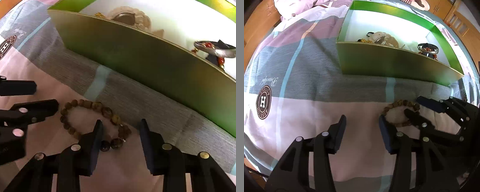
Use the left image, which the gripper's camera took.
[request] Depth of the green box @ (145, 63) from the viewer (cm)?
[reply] 10.4
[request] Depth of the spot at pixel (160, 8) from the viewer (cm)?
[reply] 20.2
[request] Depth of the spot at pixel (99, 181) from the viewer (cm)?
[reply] 10.4
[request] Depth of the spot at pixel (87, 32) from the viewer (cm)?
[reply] 10.8
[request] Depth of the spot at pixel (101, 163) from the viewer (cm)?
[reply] 11.1
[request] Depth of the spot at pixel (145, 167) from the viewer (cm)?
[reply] 10.7
